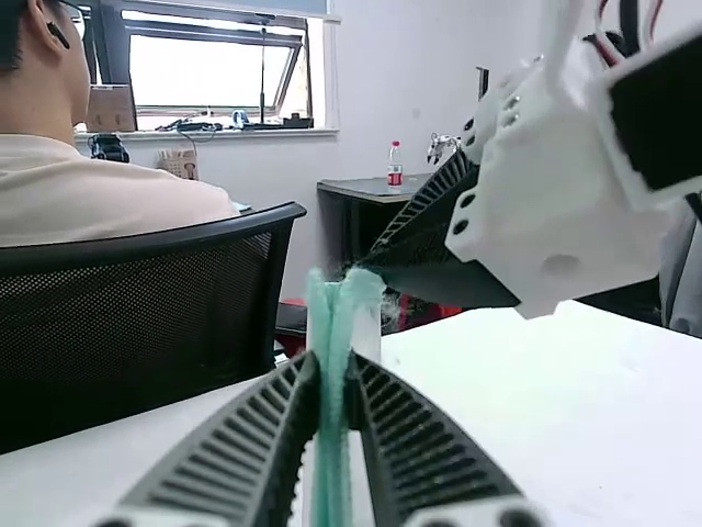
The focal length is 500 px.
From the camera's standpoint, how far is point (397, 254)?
0.547 ft

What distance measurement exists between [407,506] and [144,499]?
4.1 cm

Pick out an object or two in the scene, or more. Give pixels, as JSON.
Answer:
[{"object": "mint-green pouch", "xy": [343, 300]}]

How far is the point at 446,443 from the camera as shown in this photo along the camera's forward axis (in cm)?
9.0

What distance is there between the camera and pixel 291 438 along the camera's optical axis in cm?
9.9

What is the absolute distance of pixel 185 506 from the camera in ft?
0.256

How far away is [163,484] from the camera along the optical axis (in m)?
0.082

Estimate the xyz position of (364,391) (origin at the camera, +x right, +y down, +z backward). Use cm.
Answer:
(0.5, 2.9, -10.6)

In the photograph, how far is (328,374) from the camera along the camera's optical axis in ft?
0.375

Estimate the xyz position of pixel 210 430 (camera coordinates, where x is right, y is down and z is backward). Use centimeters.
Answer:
(-2.4, 3.3, -9.4)

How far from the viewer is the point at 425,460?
8.7 cm

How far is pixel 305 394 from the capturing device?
109mm
